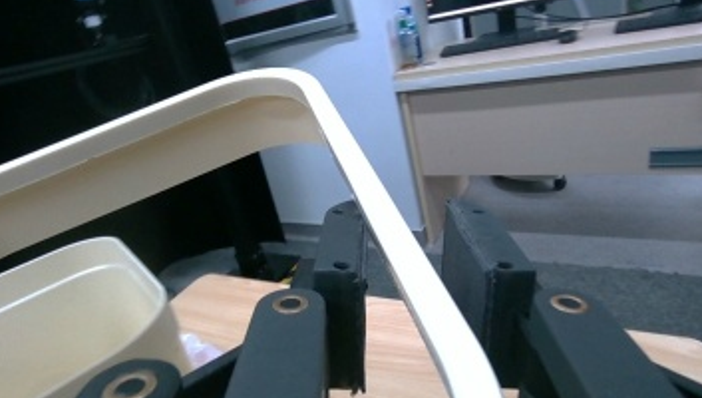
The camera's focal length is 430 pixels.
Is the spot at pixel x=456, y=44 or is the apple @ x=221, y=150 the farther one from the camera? apple not visible
how far away is the spot at pixel x=217, y=211 from the camera in this shot 1.85 m
Find the distance between the spot at pixel x=500, y=34 and the spot at pixel x=384, y=152. 0.65 m
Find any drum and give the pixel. not in frame
Locate a wooden desk with one point. x=587, y=98
